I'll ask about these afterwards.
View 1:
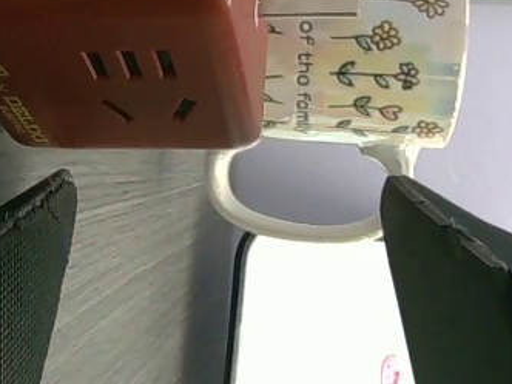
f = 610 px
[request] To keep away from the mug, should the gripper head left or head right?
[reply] Left.
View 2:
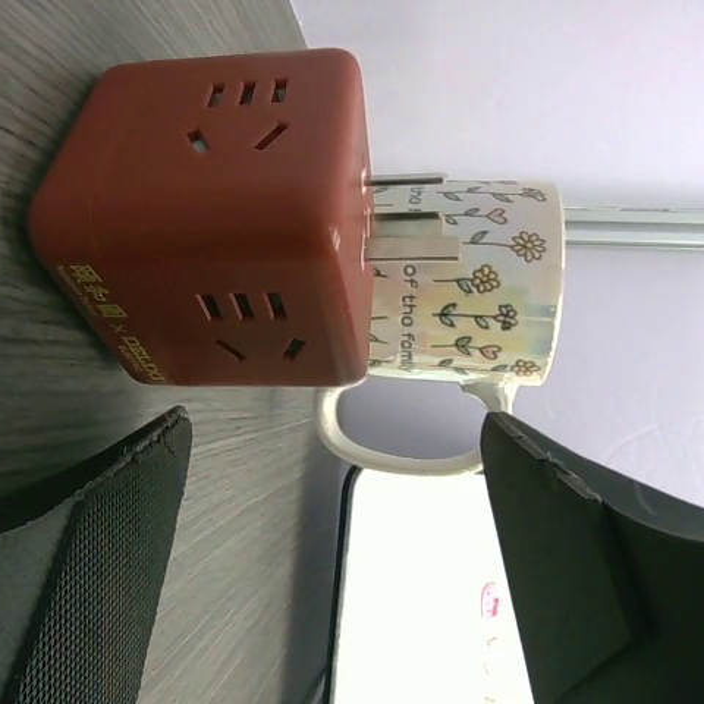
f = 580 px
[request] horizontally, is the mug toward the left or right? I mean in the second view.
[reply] Right.
